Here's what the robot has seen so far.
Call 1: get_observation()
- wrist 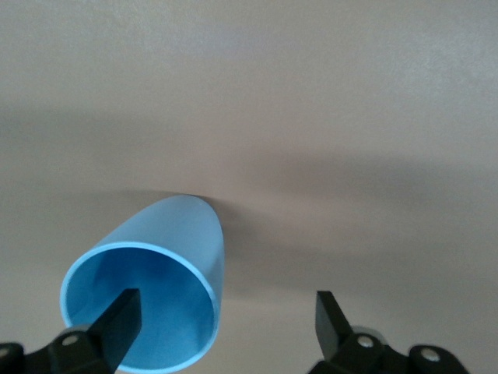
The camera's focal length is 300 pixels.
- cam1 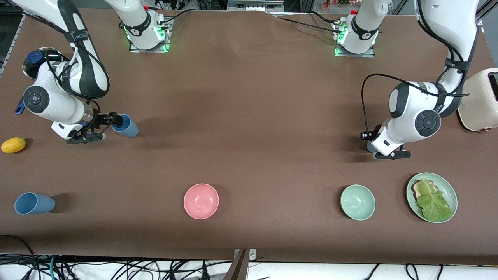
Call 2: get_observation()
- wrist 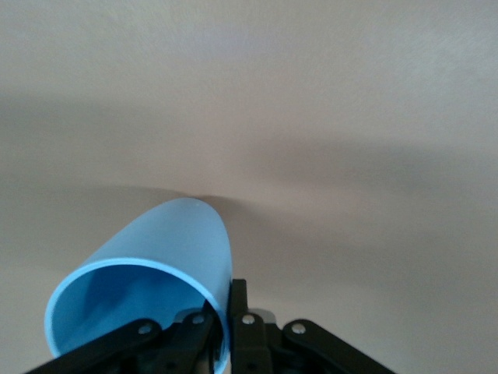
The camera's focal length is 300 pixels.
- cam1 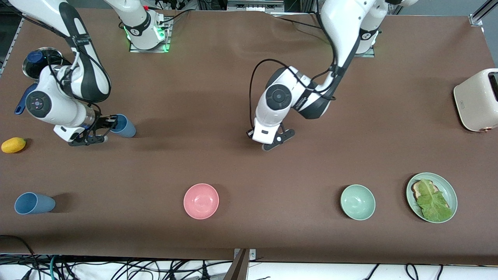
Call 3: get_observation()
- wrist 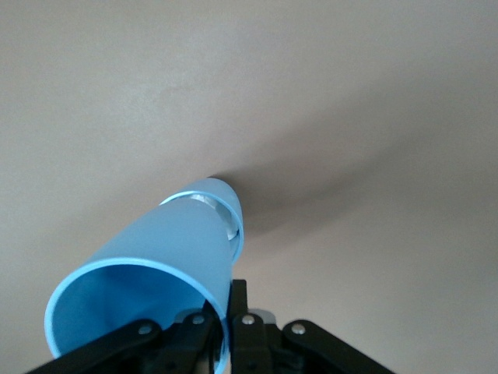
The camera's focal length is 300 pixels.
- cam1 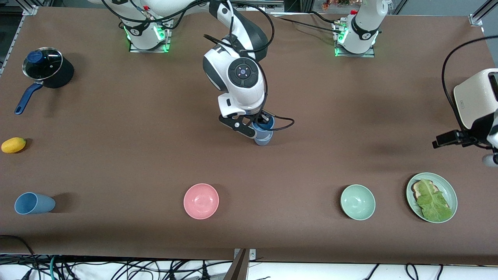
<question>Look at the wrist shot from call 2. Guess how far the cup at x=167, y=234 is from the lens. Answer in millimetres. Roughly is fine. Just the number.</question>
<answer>144</answer>
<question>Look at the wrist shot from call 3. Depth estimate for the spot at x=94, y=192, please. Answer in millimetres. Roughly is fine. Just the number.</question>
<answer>348</answer>
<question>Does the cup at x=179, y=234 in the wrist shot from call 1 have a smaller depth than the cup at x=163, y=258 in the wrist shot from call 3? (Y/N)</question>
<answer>N</answer>
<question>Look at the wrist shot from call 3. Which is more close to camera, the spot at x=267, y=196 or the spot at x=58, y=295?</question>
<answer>spot at x=58, y=295</answer>
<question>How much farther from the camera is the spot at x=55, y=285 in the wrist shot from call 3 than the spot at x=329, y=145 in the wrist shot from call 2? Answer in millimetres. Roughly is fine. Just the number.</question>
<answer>159</answer>
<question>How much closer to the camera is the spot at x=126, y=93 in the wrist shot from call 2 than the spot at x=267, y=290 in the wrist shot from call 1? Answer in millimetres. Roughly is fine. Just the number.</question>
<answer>52</answer>
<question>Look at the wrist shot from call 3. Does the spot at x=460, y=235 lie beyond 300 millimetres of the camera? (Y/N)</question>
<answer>Y</answer>
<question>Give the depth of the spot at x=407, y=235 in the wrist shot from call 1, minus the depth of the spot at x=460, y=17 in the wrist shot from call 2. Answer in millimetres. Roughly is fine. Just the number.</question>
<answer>55</answer>
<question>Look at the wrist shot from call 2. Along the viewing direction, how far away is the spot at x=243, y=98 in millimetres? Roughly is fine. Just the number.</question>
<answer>210</answer>
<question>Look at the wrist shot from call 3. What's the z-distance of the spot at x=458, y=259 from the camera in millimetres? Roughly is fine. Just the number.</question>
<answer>362</answer>
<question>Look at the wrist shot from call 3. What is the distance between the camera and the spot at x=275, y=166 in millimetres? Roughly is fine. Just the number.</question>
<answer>337</answer>
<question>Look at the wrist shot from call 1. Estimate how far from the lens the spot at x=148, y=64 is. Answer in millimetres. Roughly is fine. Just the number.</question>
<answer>208</answer>
